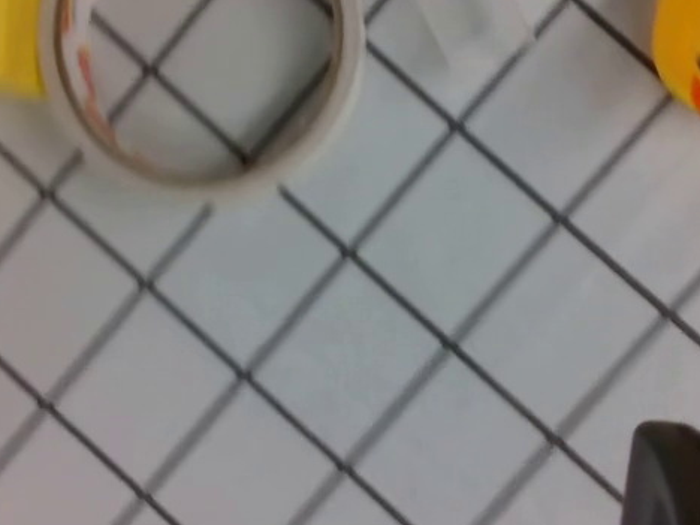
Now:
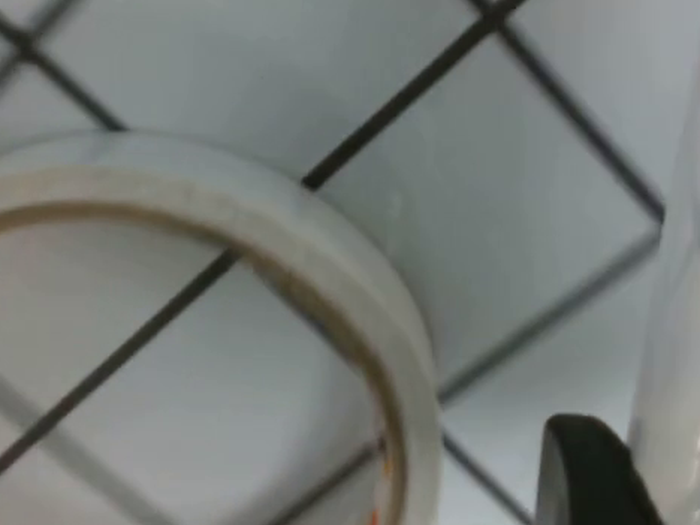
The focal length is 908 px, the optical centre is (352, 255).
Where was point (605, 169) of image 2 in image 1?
out of view
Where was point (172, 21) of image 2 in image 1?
out of view
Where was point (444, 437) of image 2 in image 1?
[373, 46]
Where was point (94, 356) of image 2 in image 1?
[180, 18]
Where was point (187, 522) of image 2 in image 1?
[233, 124]
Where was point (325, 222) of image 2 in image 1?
out of view
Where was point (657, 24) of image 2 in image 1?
out of view
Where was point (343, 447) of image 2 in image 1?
[318, 60]
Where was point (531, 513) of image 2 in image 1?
[428, 90]
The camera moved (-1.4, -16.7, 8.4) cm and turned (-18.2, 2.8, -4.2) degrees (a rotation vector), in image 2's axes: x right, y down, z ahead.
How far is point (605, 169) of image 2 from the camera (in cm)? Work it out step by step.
In image 1: out of view, so can't triangulate
Estimated depth ≈ 12.5 cm
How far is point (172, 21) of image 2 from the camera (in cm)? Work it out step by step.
In image 1: out of view, so can't triangulate
Estimated depth ≈ 12.0 cm
